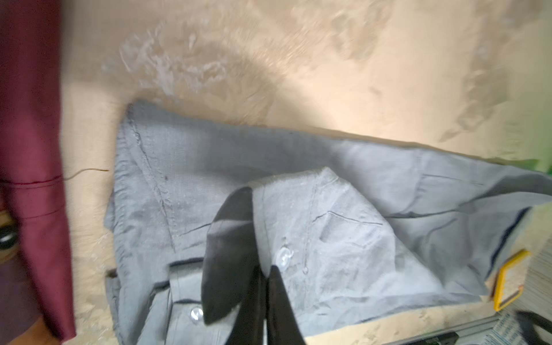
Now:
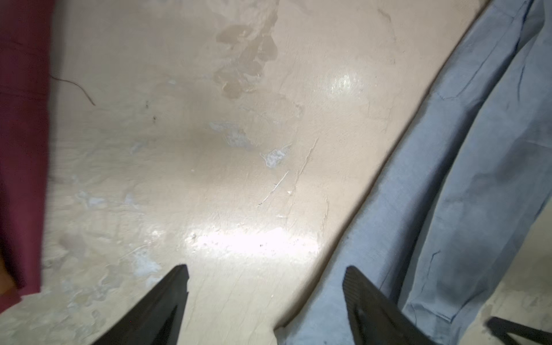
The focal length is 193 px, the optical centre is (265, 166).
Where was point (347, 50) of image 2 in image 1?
[336, 126]
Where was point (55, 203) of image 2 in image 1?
[80, 275]
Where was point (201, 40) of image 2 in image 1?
[199, 134]
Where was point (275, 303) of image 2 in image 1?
hidden
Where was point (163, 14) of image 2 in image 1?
[162, 116]
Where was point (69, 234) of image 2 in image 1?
[94, 294]
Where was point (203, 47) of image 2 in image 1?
[201, 140]
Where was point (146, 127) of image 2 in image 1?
[152, 211]
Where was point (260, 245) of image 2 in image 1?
hidden
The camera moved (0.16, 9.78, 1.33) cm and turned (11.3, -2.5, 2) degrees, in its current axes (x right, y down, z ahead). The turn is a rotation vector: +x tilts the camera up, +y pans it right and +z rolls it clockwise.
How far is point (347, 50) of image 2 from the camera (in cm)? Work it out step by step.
Match in image 1: (336, 126)
Lens distortion: small, but non-square pixels can throw off triangulation
Depth ≈ 17.7 cm
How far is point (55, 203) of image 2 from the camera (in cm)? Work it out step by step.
Match in image 1: (80, 275)
Lens distortion: small, but non-square pixels can throw off triangulation
Depth ≈ 13.5 cm
